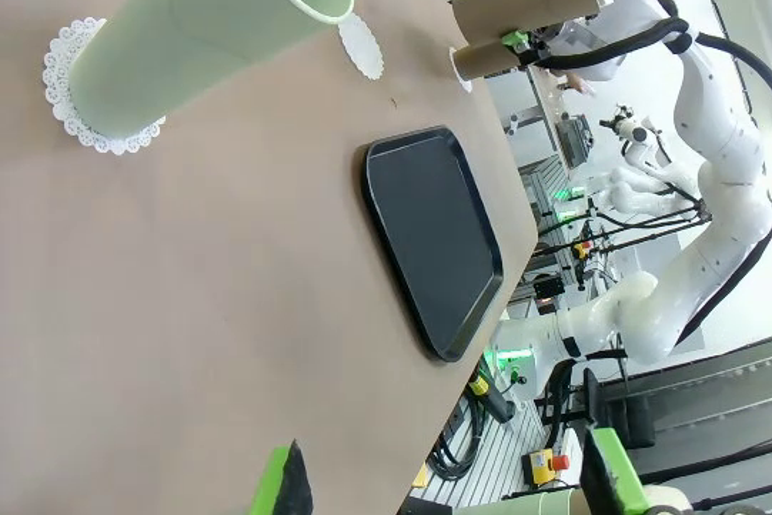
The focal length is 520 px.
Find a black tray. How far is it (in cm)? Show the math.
Location: (423, 201)
Edge pixels: (400, 137), (474, 333)
Apparent size = √((474 - 400)² + (333 - 137)²) = 210 px
True size ≈ 28.4 cm
Depth = focal length × true size / apparent size = 520 × 28.4 / 210 = 70.3 cm
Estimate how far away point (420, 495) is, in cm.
74.3
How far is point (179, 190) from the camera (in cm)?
30.0
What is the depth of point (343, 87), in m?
0.58
